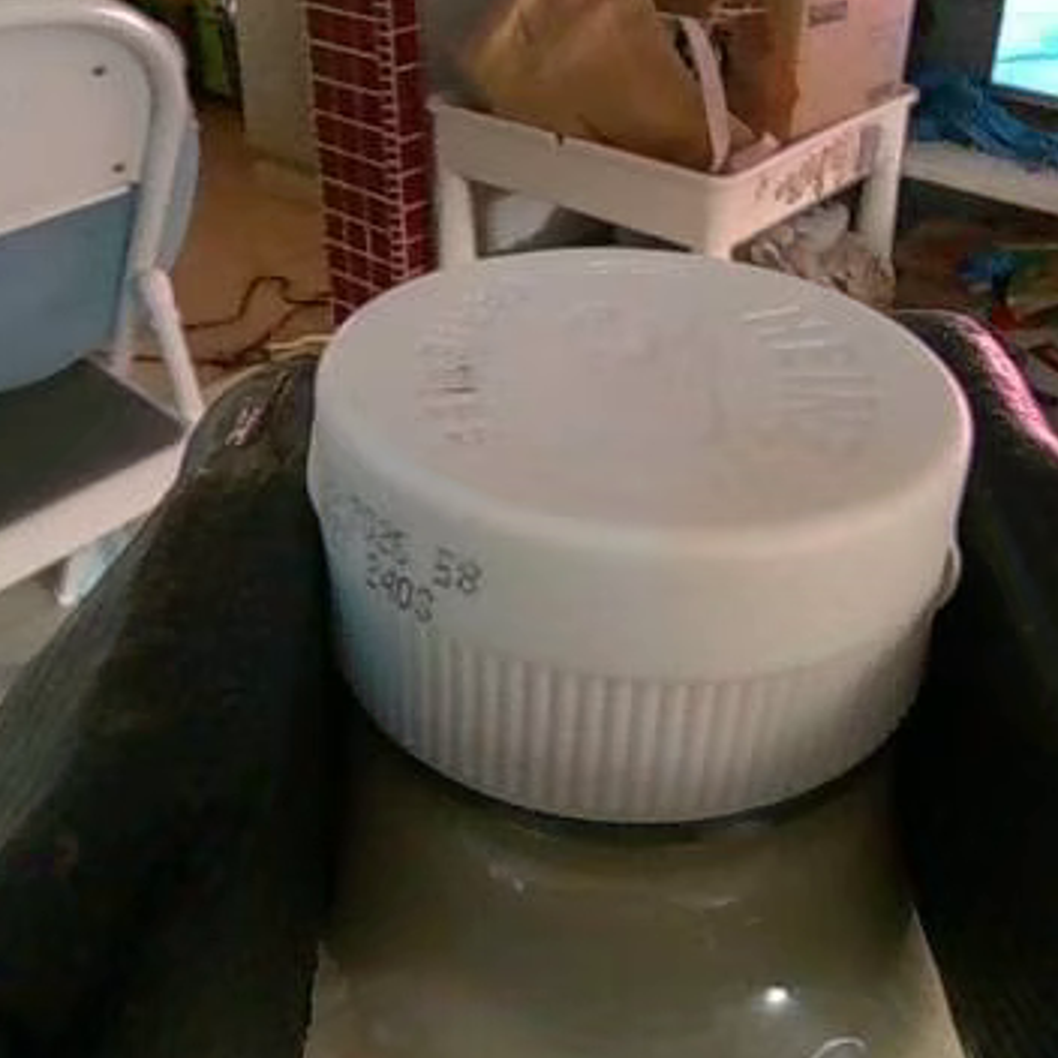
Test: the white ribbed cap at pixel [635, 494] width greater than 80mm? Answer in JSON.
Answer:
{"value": false}
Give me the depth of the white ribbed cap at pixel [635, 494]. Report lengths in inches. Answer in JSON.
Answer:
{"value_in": 2.4}
